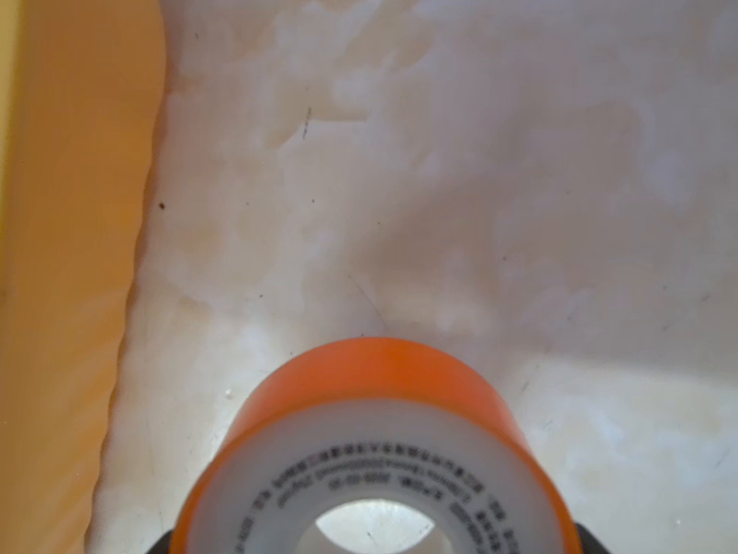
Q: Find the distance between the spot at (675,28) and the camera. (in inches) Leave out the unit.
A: 4.6
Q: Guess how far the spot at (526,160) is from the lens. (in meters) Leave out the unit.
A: 0.126
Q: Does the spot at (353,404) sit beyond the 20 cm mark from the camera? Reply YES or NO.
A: NO.
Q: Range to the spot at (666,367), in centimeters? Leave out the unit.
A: 13.0
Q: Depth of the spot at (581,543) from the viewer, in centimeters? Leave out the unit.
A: 8.3
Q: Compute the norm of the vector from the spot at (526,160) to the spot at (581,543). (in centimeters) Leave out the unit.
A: 8.5
